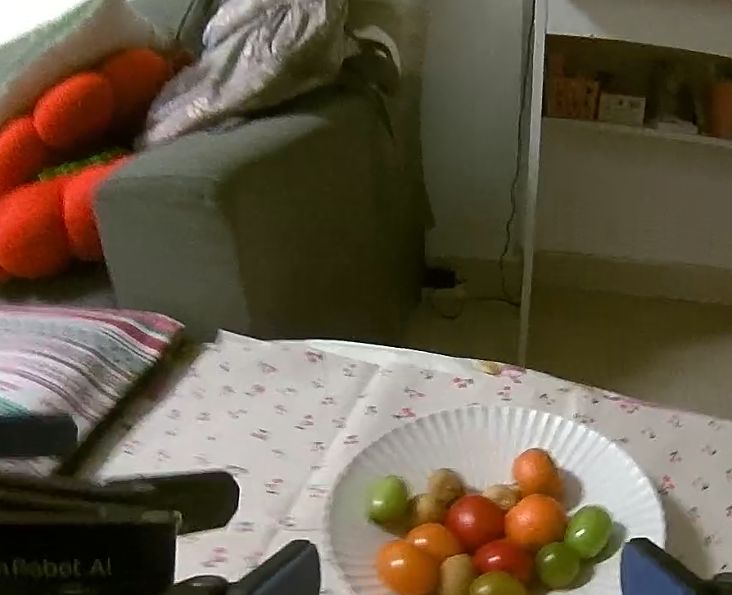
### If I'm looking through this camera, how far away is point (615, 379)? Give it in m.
1.103

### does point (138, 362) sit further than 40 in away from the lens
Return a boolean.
false

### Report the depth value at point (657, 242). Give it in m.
1.318

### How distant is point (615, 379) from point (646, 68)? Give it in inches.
26.1

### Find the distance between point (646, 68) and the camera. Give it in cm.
111.9

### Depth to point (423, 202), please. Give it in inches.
51.7

